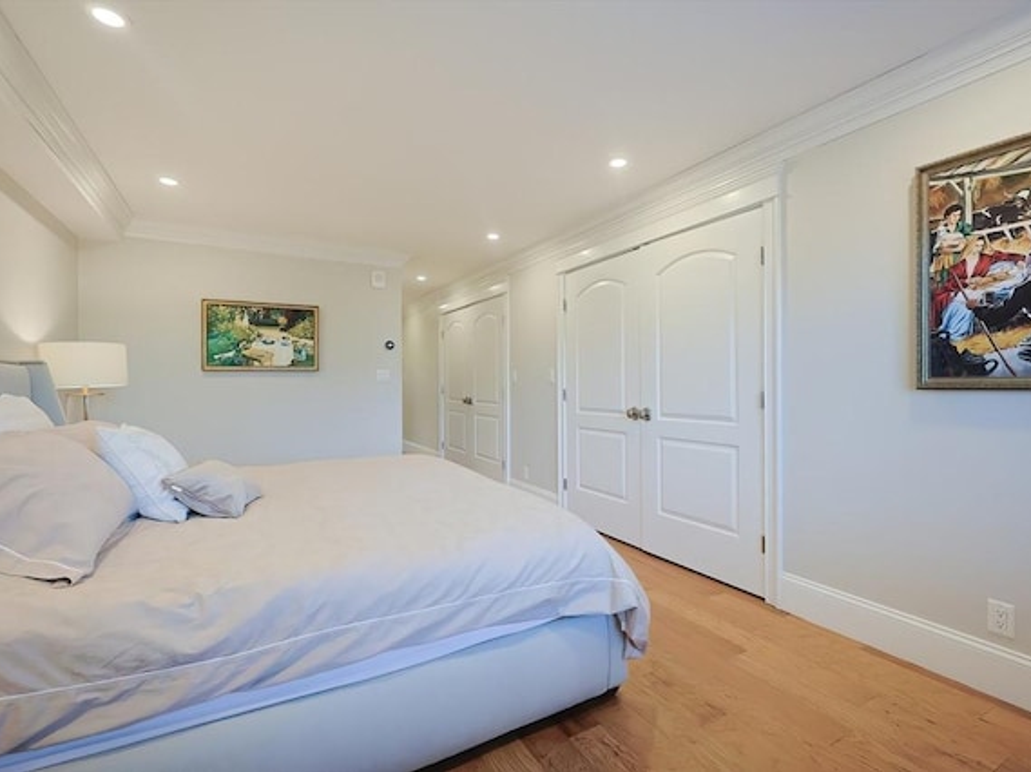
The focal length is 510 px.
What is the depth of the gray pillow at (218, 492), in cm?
169.5
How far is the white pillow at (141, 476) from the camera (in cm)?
163.5
